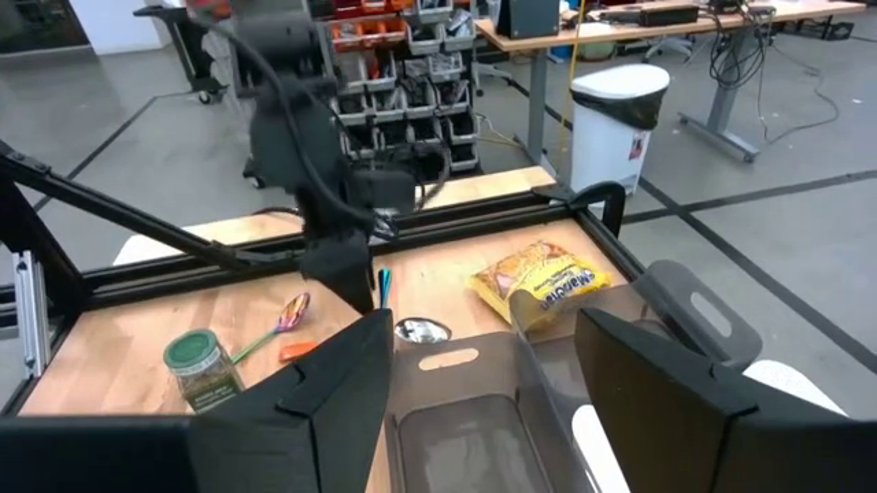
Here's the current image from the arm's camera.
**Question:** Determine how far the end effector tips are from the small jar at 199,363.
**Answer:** ~362 millimeters.

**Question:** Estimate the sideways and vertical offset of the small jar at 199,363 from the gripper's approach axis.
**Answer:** Left 221 millimeters, down 172 millimeters.

